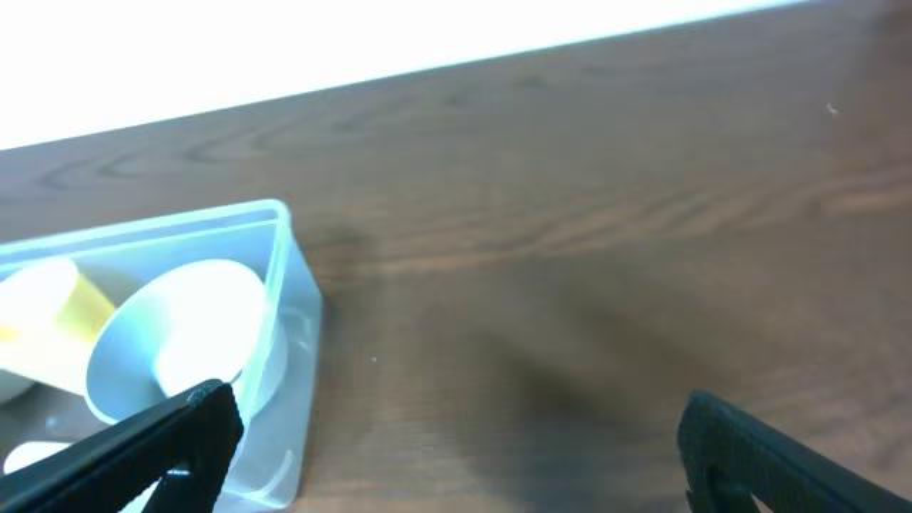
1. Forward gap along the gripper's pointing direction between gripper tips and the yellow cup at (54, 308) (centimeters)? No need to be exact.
The axial distance from the jaws to the yellow cup at (54, 308) is 20 cm.
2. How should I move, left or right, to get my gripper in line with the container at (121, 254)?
Relative to my fingers, the container at (121, 254) is on my left.
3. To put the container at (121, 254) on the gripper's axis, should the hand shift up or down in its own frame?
In gripper coordinates, the vertical direction toward the container at (121, 254) is down.
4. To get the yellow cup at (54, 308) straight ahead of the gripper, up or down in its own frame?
For pointing at the yellow cup at (54, 308), the required vertical shift in the gripper's frame is down.
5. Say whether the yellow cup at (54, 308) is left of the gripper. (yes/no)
yes
